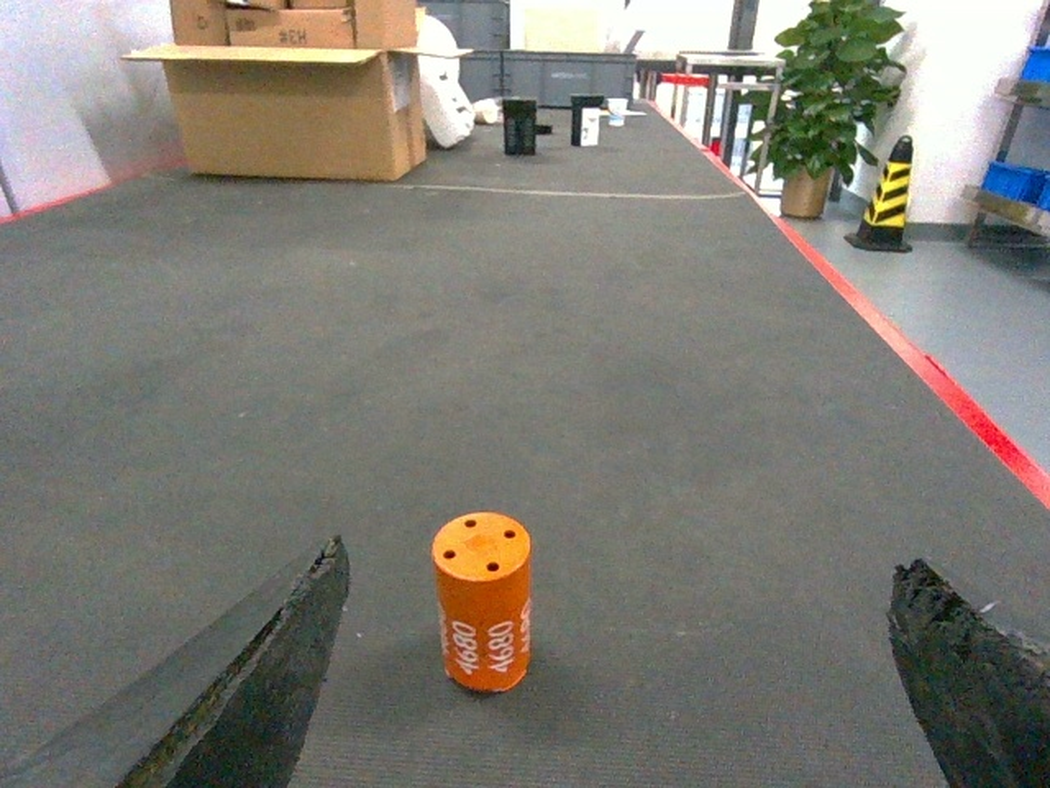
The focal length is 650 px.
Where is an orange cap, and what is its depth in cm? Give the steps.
Pixel: (483, 550)
Opposite edges: (481, 513), (481, 690)
Size in pixels = 690 - 513 = 177 px
Actual size ≈ 8.8 cm
Distance from the camera = focal length * actual size / size in pixels = 650 * 8.8 / 177 = 32.3 cm
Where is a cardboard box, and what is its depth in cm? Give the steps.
Pixel: (253, 28)
Opposite edges: (228, 27), (353, 27)
Size in pixels = 353 - 228 = 125 px
Actual size ≈ 25.8 cm
Distance from the camera = focal length * actual size / size in pixels = 650 * 25.8 / 125 = 134.2 cm
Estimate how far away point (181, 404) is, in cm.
57.1
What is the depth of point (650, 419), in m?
0.563
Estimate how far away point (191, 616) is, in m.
0.364
